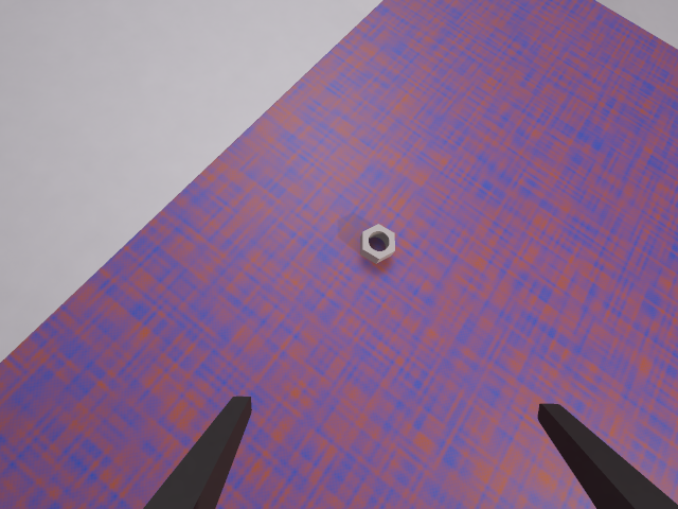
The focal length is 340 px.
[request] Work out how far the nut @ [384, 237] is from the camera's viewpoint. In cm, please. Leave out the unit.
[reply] 28.0
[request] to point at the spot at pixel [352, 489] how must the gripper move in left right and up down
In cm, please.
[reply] left: 0.9, down: 15.1
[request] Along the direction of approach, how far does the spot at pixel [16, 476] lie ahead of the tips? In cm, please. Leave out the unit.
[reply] 9.2
